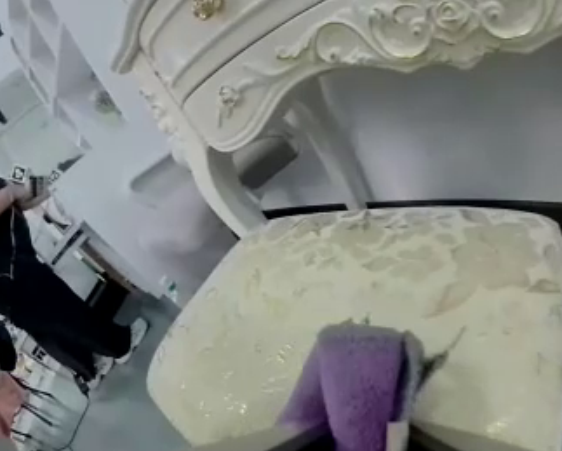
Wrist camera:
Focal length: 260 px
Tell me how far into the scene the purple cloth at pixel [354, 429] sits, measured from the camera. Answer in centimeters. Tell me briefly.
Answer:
6.8 centimetres or so.
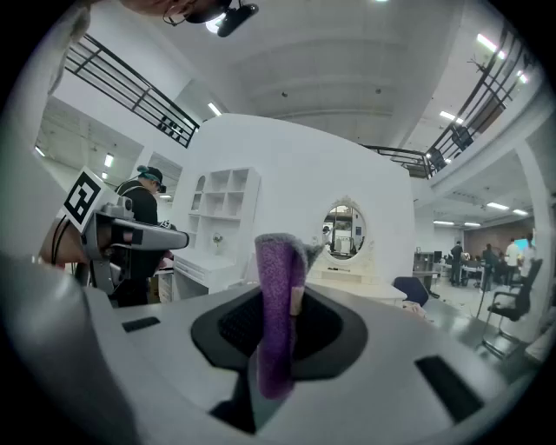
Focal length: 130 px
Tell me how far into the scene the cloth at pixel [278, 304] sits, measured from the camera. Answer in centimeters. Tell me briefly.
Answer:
8.2 centimetres or so.
